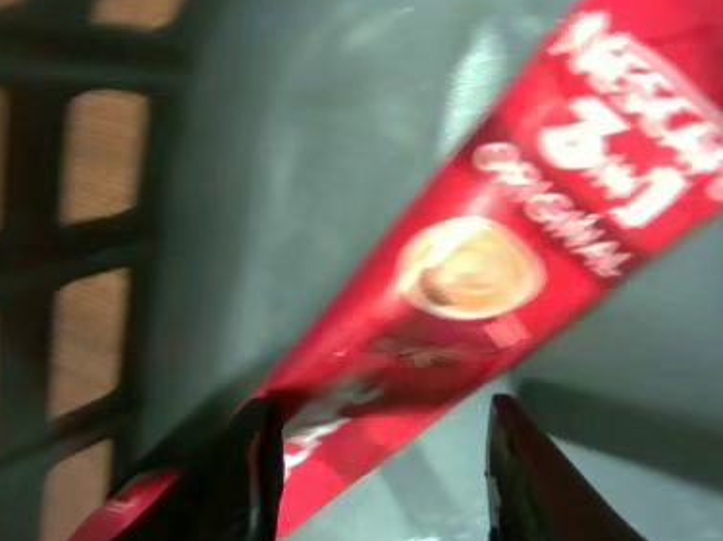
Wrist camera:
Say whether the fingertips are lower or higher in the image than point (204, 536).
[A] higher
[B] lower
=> [A] higher
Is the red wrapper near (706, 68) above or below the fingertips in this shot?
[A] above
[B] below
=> [A] above
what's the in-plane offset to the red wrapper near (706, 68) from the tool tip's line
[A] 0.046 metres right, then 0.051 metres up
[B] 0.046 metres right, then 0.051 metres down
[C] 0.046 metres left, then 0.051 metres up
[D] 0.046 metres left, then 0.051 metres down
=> [A] 0.046 metres right, then 0.051 metres up
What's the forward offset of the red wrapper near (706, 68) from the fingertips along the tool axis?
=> 0.017 metres
